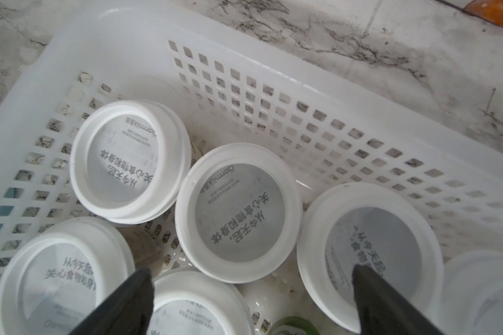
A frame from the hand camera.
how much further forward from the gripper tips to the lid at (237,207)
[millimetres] 39 mm or so.
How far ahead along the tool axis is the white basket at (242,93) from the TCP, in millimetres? 81 mm along the approach axis.
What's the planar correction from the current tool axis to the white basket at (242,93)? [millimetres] You'd move 4 mm to the left and 51 mm up.
